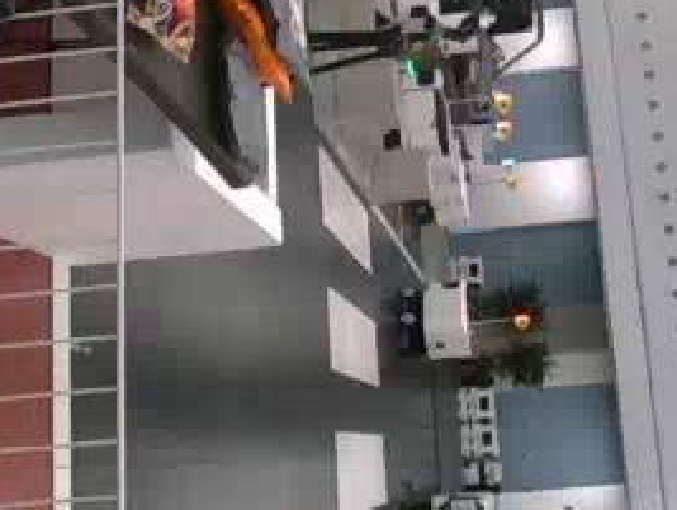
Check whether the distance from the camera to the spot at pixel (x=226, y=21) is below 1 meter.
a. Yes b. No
b.
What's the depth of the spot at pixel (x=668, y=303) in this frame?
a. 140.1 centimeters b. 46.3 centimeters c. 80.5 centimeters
b.
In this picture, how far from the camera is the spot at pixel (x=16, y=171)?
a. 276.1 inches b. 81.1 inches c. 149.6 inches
b.
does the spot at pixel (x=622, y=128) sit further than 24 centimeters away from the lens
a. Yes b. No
a.
